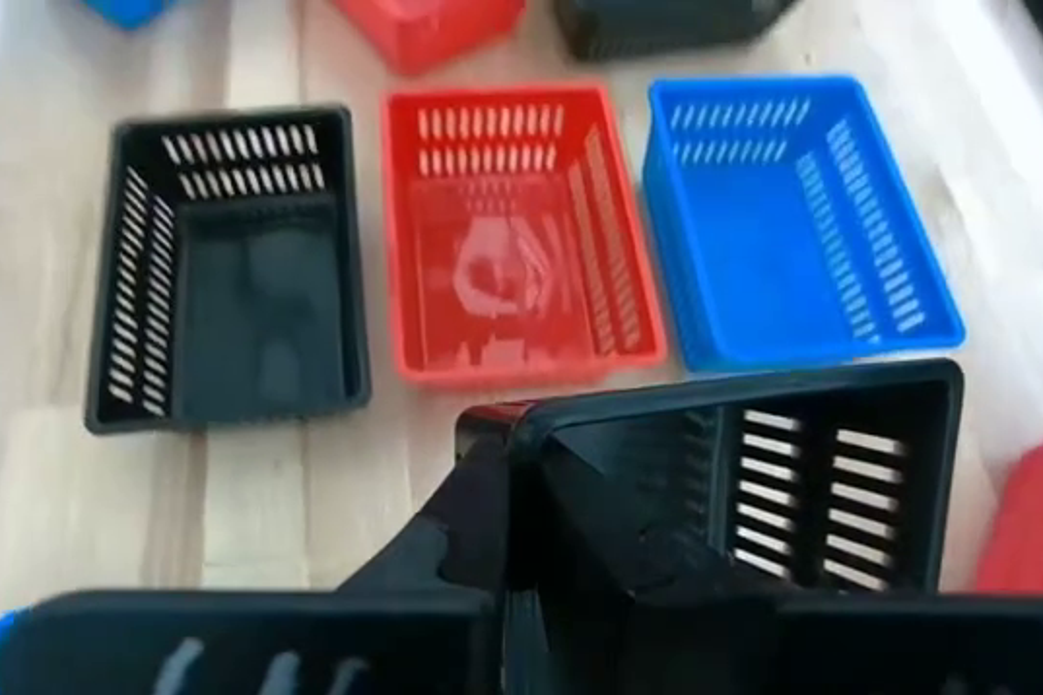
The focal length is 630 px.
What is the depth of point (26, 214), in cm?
33.4
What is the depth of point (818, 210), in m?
0.343
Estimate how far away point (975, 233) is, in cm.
35.1
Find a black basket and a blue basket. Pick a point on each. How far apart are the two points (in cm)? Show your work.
Black basket: pixel (230, 323), depth: about 30.8 cm
Blue basket: pixel (805, 280), depth: about 33.1 cm
Difference across the image: about 29.6 cm
Depth difference = 33.1 - 30.8 = 2.3 cm
Straight-line distance = sqrt(difference across the image^2 + depth difference^2) = sqrt(29.6^2 + 2.3^2) = 29.7 cm
